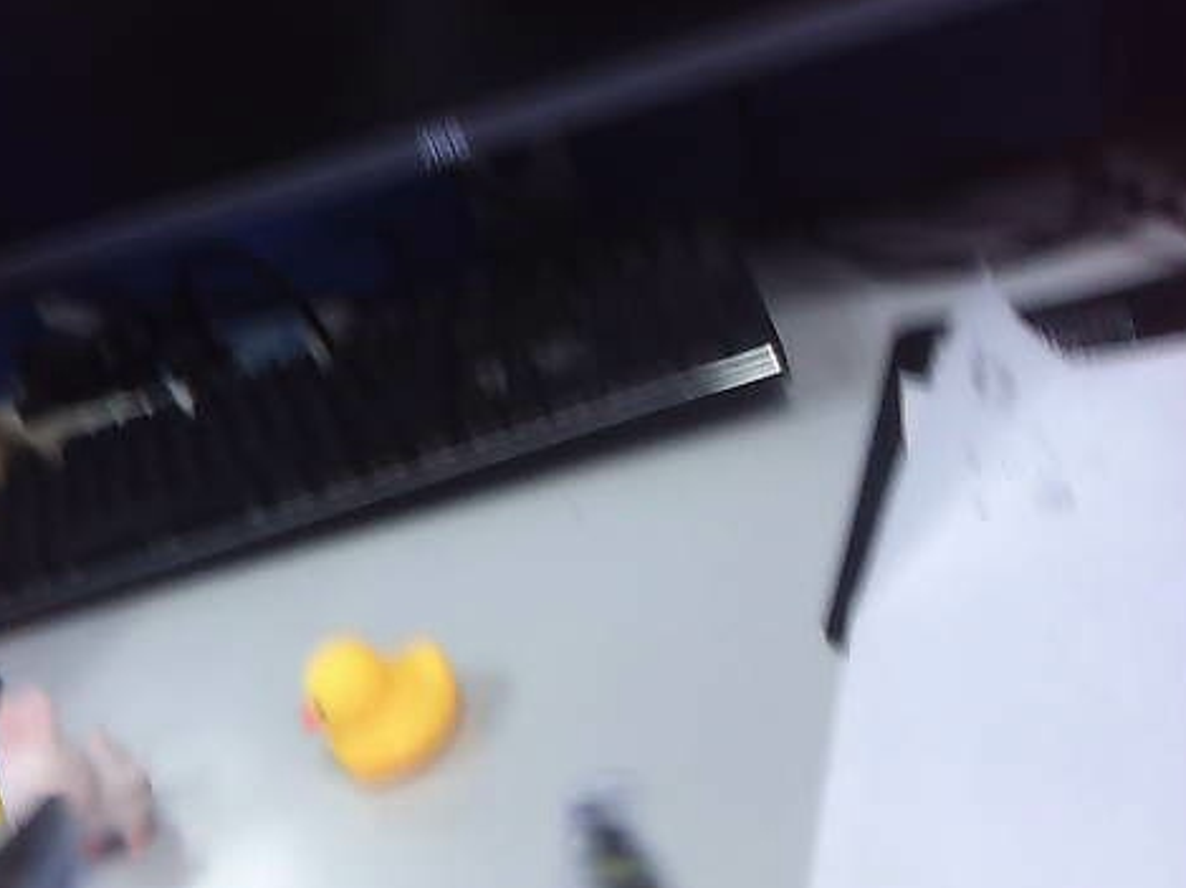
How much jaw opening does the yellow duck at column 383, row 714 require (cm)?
It's about 5 cm across.
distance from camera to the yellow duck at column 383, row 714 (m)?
It's roughly 0.38 m from the lens.
